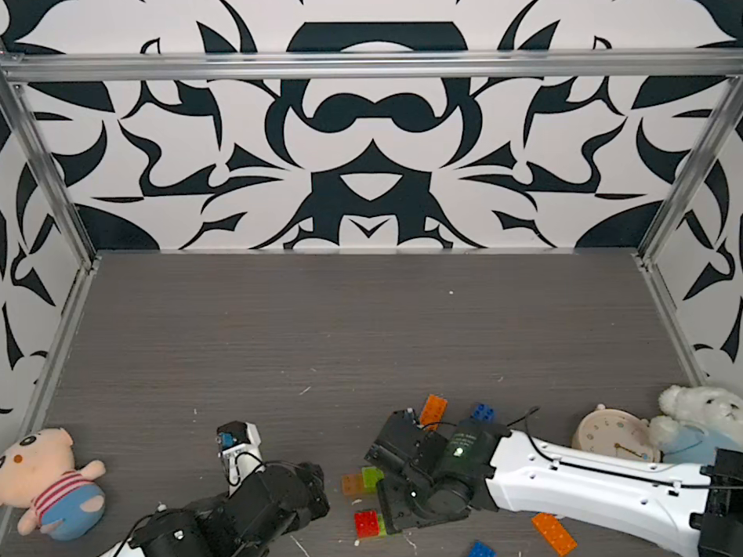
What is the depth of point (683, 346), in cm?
114.9
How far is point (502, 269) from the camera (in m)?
1.233
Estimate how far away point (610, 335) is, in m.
1.131
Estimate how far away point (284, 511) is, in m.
0.589
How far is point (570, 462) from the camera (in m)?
0.529
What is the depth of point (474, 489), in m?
0.579
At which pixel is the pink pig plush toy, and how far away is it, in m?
(64, 498), 0.827 m
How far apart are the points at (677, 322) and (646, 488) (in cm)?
83.0
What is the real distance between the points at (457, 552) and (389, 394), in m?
0.276
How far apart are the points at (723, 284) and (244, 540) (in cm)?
95.2
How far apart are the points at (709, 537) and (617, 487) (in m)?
0.075
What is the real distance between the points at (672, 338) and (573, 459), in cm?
75.0
